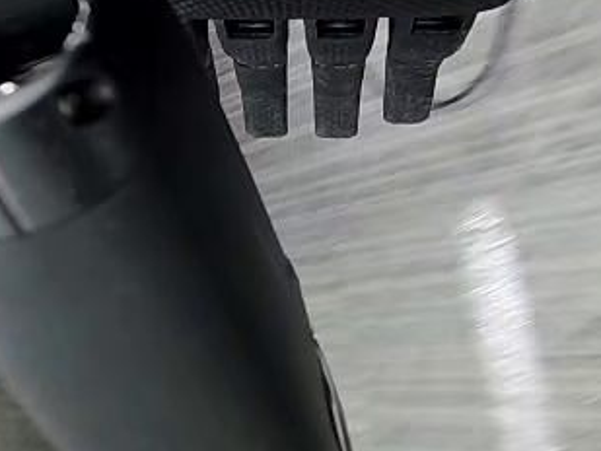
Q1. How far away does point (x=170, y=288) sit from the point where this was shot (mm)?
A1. 56 millimeters

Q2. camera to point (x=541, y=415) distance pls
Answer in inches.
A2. 24.3 inches

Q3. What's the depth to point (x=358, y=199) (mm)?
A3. 733 millimeters

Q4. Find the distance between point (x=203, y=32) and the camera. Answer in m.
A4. 0.112 meters

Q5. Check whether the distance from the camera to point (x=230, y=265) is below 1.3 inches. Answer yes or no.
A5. no

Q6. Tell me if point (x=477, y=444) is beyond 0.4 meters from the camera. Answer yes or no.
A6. yes

